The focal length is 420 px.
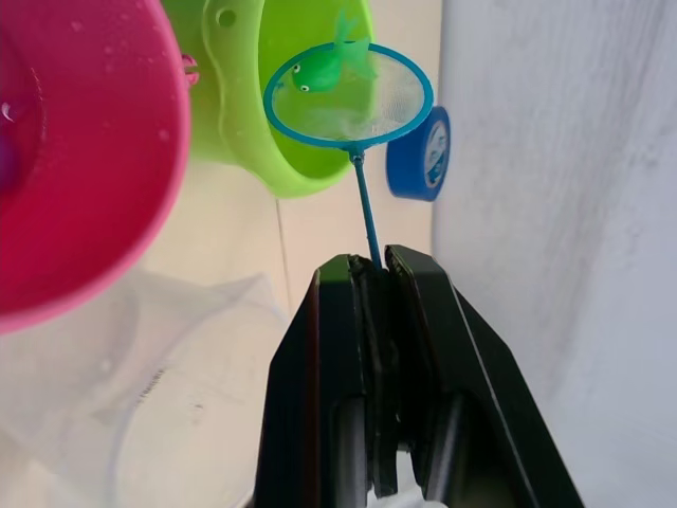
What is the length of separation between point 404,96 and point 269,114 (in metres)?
0.061

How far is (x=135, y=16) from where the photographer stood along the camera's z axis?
0.136 metres

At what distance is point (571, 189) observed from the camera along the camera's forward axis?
0.622 metres

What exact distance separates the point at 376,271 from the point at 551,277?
2.338 ft

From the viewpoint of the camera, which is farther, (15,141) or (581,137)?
(581,137)

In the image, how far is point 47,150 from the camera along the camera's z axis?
178 millimetres

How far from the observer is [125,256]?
0.463 feet

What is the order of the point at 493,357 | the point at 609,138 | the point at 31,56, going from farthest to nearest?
the point at 609,138 → the point at 31,56 → the point at 493,357

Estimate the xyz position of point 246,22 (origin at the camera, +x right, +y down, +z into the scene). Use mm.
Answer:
(-36, -89, 161)

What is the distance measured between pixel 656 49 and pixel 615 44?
0.046m

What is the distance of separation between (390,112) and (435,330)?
141 mm

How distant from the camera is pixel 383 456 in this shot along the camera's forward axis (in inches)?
2.59

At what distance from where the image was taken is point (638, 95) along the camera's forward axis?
0.521m

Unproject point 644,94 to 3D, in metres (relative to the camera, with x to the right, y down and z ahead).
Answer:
(0.384, -0.197, 0.516)

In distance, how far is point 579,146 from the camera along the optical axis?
59.3cm

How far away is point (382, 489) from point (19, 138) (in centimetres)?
19.7

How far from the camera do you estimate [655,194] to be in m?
0.554

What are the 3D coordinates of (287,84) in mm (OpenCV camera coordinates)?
(-25, -78, 193)

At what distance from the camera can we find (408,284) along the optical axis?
0.070 meters

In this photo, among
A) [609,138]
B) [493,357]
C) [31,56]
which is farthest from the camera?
[609,138]

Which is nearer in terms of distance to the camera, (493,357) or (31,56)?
(493,357)

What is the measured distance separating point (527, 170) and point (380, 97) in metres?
0.544
